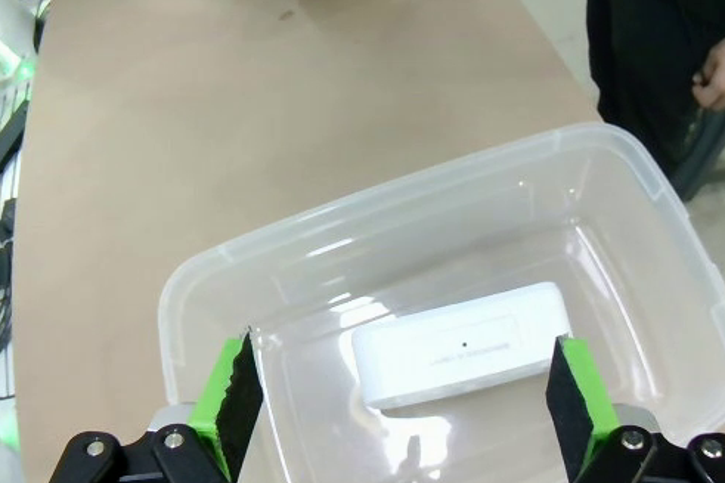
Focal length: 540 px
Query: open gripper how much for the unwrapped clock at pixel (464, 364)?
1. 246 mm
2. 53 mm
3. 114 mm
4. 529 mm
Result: 2
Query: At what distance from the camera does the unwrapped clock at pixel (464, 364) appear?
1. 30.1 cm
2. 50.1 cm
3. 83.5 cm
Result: 1
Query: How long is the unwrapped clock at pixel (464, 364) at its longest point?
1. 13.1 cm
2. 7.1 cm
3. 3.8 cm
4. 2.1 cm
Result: 1
